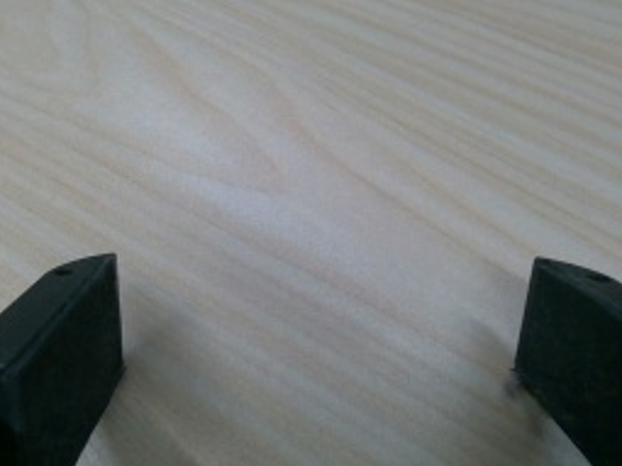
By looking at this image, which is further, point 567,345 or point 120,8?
point 120,8

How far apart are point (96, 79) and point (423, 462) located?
12.0 cm

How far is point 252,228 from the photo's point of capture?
11.7 centimetres

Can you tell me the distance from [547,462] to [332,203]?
0.215 ft

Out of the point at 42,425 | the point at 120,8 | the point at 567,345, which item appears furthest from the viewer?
the point at 120,8

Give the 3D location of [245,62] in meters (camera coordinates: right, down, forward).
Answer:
(-0.018, -0.046, 0.144)

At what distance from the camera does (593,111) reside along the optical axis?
0.467 feet

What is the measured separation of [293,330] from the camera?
4.16 inches

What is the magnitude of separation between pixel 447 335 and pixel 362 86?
7.0 cm

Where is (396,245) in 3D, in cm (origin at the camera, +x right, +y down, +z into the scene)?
(1.8, 0.3, 11.8)

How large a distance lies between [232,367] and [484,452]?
0.158ft

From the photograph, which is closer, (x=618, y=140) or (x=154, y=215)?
(x=154, y=215)

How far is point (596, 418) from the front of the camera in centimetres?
7.6

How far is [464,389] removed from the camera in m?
0.10

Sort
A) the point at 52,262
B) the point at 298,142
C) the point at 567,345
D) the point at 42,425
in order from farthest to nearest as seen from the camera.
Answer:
1. the point at 298,142
2. the point at 52,262
3. the point at 567,345
4. the point at 42,425

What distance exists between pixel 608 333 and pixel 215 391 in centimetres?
6.5

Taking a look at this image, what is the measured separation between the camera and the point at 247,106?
13.6cm

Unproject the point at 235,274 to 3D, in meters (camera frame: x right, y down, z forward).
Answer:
(-0.016, 0.009, 0.111)

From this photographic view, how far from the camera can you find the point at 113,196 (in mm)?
119

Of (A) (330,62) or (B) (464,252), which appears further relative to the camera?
(A) (330,62)

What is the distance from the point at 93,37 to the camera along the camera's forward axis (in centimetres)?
14.5

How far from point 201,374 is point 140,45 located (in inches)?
3.75

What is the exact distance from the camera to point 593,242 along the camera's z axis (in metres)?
0.12
